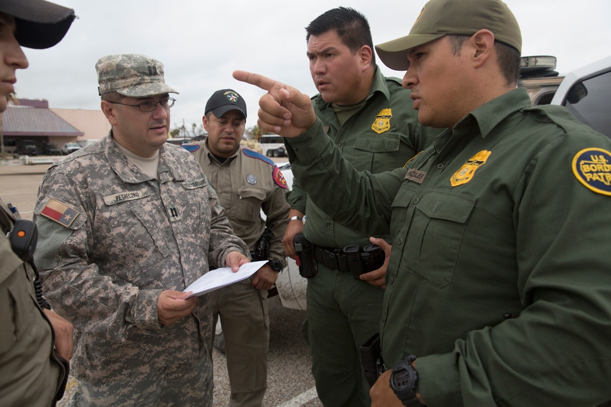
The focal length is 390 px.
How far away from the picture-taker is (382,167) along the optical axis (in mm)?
2137

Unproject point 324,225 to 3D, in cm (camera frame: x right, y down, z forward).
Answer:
(10, 12, 220)

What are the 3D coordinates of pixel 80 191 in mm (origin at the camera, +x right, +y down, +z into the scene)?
(-957, -52, 1683)

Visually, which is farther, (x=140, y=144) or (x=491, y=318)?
(x=140, y=144)

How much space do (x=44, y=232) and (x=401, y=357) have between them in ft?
4.80

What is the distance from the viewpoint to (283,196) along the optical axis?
3107 mm

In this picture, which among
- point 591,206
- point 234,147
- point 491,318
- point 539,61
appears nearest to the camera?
point 591,206

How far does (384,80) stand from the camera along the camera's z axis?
2395 millimetres

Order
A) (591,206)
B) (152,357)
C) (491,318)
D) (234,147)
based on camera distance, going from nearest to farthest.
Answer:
1. (591,206)
2. (491,318)
3. (152,357)
4. (234,147)

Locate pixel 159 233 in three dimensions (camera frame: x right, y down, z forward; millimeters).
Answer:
(-676, 138, 1824)

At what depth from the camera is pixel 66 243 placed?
1581 millimetres

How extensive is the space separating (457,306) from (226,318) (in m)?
1.94

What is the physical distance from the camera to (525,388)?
92 centimetres

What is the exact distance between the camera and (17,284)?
3.40 ft

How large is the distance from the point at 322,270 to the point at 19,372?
5.02ft

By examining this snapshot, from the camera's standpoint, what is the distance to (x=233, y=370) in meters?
2.69

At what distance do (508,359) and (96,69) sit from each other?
6.58 feet

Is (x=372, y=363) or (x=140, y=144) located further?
(x=140, y=144)

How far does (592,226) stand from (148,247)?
163cm

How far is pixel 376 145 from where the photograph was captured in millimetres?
2154

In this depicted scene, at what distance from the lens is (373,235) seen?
2.00 m

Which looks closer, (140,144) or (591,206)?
(591,206)

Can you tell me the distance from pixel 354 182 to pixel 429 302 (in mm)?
671
